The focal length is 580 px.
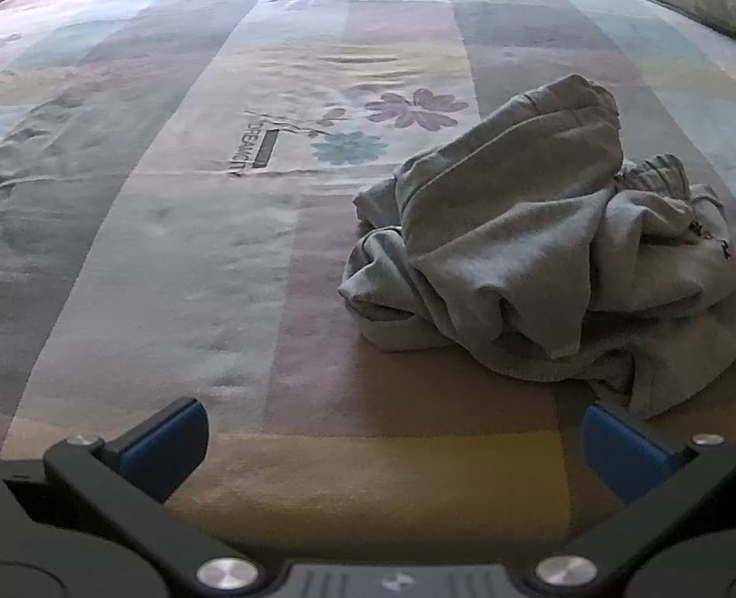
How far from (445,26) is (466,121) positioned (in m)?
0.315

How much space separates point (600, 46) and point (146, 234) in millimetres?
681

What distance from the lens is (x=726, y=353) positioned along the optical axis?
319 millimetres

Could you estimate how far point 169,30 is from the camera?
83.2 cm

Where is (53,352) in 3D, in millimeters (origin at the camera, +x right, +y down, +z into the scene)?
(-218, 39, 355)

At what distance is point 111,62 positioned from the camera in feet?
2.420

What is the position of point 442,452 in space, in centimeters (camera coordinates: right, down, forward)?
(4.0, 8.4, 30.5)

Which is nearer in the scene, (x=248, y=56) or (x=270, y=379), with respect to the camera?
(x=270, y=379)

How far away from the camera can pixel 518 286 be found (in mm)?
270

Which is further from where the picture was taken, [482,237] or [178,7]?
[178,7]

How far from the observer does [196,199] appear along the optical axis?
0.475 m

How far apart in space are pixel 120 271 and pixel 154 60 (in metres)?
0.460

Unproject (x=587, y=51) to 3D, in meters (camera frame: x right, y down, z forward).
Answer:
(0.310, -0.352, 0.722)

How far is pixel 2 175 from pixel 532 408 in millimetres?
569

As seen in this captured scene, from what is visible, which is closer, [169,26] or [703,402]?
[703,402]

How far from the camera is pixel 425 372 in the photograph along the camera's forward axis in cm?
34.2

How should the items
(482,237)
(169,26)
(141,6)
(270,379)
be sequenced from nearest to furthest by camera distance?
(482,237) < (270,379) < (169,26) < (141,6)

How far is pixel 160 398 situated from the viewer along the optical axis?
1.086 ft

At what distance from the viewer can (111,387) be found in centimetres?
33.7

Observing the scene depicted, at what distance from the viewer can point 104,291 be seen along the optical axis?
39.6 cm

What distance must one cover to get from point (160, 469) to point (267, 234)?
342 millimetres

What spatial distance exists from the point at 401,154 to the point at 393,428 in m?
0.292

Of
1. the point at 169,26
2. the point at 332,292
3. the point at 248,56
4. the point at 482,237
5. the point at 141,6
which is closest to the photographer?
the point at 482,237
